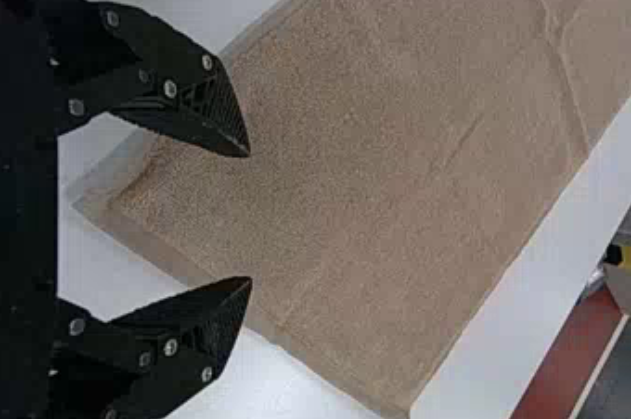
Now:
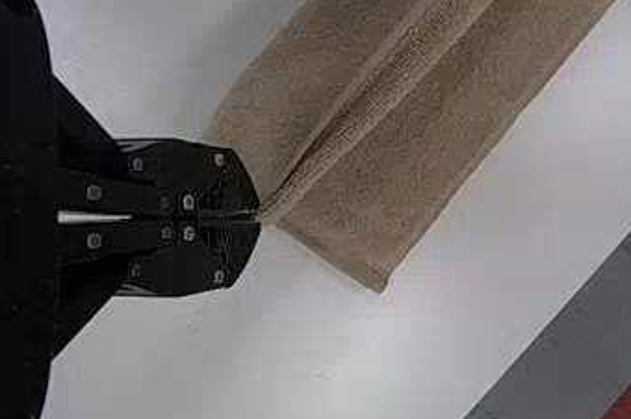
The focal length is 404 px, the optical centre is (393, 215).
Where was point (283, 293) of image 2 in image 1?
out of view
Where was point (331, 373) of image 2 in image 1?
out of view
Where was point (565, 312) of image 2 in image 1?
hidden
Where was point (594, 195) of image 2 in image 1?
[534, 320]
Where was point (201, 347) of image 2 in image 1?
out of view
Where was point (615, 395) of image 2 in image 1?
hidden
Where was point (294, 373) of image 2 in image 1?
out of view
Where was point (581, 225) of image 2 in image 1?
[526, 344]
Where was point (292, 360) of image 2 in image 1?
out of view
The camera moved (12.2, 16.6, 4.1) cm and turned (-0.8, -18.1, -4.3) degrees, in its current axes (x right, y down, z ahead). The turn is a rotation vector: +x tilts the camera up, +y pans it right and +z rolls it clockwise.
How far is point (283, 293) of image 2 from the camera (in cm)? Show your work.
Same point in image 1: out of view, so can't triangulate
Depth by eye ≈ 32.3 cm
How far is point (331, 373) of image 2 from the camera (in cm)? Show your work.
Same point in image 1: out of view, so can't triangulate
Depth by eye ≈ 35.4 cm
